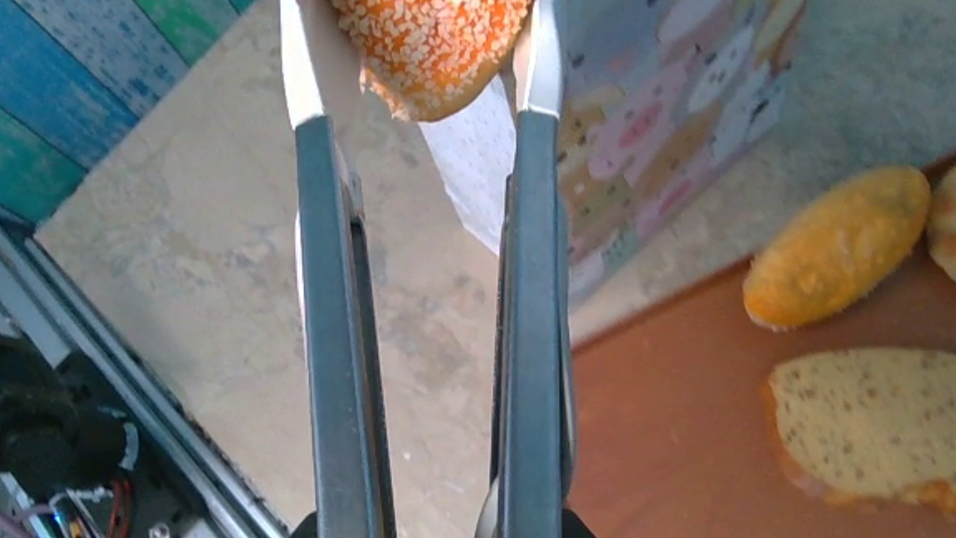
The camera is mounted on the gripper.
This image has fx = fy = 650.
Question: What's the grasp width for the oval roll? Round it.
Answer: 2 inches.

Question: Point to a round sesame bun, then give the depth in inches.
Answer: [424, 2], 6 inches

Question: Locate a flat brown tray with one point.
Answer: [681, 492]

Question: Point to the toast slice, then give the depth in inches.
Answer: [872, 425], 14 inches

